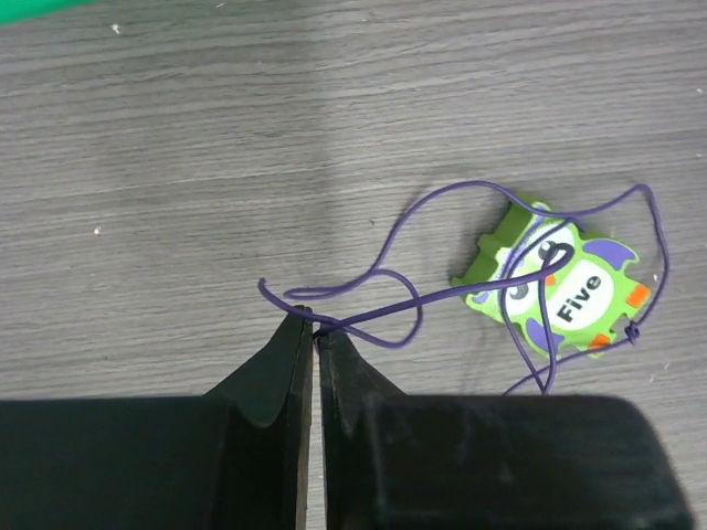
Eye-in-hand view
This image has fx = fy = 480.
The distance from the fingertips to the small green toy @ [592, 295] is 0.119 m.
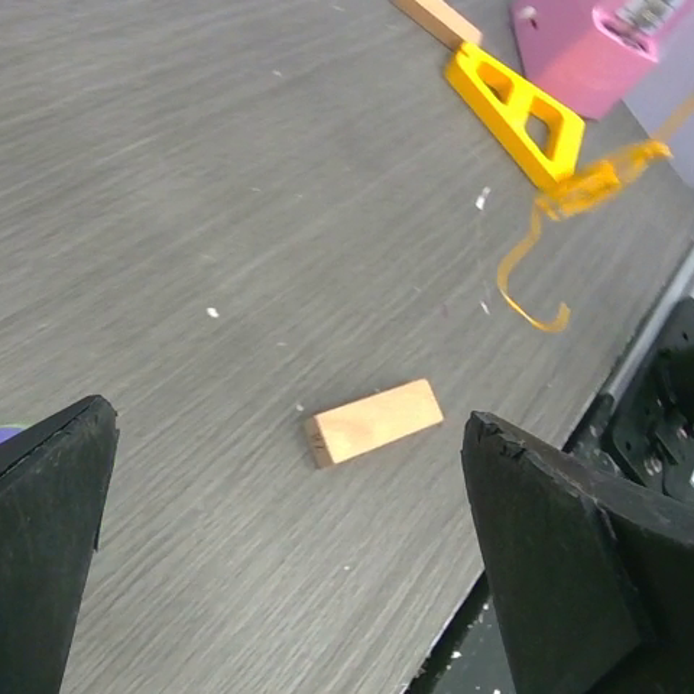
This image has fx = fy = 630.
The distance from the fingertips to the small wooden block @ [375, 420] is 0.165 m.
